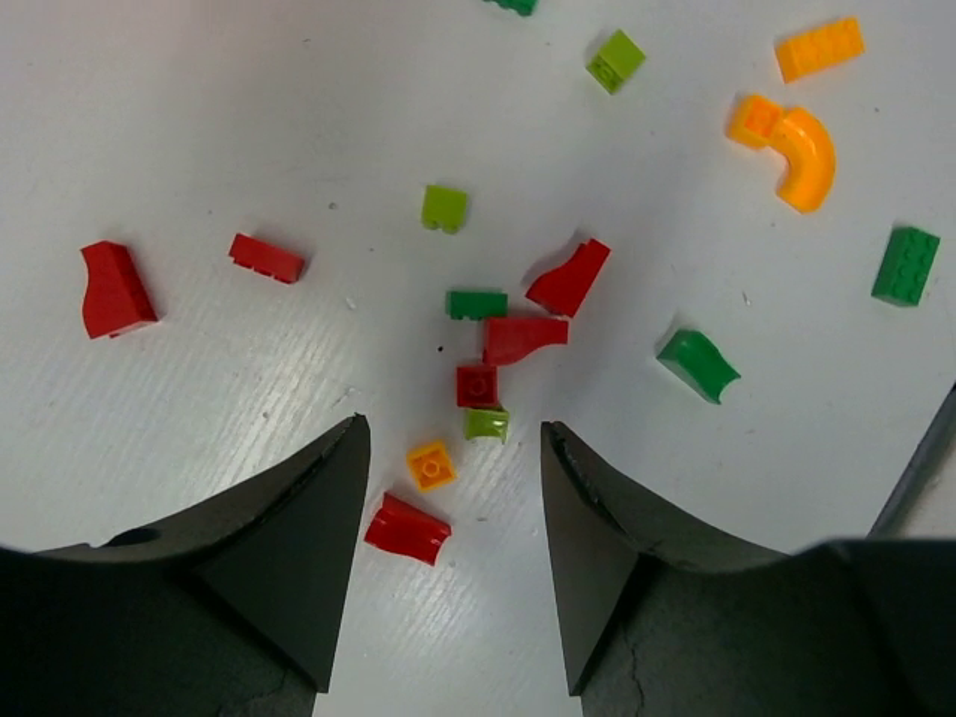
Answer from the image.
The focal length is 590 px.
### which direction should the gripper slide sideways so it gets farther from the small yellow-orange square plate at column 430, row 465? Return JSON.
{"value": "right"}

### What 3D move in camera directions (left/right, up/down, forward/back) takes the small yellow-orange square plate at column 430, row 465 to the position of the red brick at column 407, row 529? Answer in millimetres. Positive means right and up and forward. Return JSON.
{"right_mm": -10, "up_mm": -26, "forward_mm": -1}

